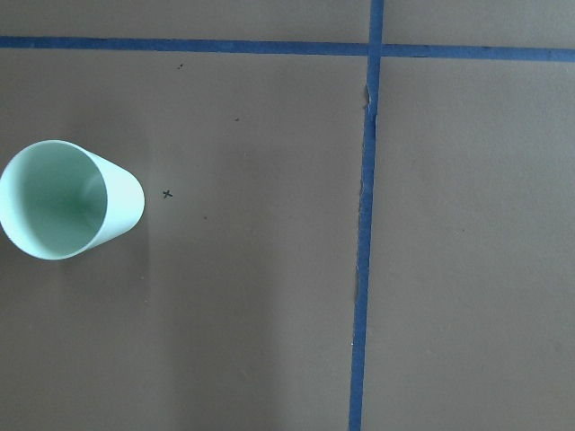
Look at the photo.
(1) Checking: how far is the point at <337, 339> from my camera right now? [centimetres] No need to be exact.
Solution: 34 centimetres
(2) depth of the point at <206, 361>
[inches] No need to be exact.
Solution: 14 inches
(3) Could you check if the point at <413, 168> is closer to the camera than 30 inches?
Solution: yes
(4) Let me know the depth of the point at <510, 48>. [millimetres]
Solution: 328 millimetres
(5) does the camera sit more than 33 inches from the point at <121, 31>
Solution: no
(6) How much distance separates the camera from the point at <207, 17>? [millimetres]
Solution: 340 millimetres
